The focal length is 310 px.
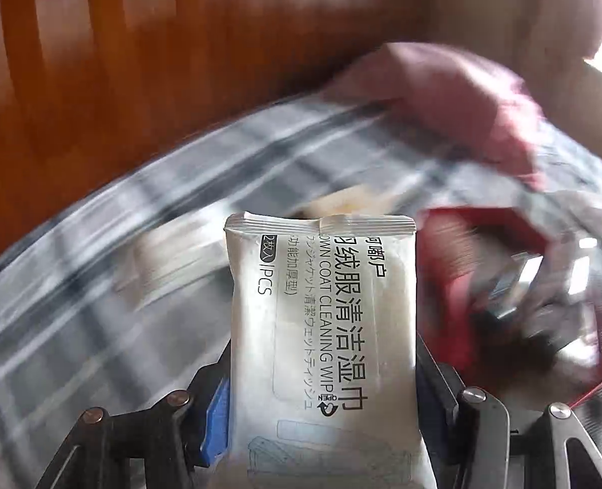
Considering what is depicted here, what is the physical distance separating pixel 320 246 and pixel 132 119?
0.429m

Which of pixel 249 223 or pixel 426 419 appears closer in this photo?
pixel 426 419

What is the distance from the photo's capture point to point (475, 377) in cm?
23.4

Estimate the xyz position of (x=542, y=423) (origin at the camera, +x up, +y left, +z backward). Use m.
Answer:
(-0.048, -0.064, -0.053)

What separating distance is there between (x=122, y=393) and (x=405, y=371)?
272 millimetres

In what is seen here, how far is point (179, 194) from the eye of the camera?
402 mm

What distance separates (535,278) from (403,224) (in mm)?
248

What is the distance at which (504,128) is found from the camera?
49.3cm

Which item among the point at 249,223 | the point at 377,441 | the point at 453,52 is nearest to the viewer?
the point at 377,441

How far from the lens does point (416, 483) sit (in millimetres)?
63

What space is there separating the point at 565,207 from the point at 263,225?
63.4cm

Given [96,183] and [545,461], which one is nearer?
[545,461]

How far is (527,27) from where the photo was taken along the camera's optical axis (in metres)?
0.797

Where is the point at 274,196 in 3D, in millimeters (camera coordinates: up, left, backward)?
(62, 34, -394)

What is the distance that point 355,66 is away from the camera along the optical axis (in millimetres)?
619

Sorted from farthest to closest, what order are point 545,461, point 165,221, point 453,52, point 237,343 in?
point 453,52 > point 165,221 > point 237,343 > point 545,461

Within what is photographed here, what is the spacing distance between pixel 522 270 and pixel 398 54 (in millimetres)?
539

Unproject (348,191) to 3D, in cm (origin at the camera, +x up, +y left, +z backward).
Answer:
(6.6, -5.9, -37.8)

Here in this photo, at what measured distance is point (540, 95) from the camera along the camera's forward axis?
97.9 cm

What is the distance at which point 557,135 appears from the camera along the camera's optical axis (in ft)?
2.320

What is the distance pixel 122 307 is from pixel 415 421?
312mm

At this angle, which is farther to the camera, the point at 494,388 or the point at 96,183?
the point at 96,183

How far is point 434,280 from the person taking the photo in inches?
11.47
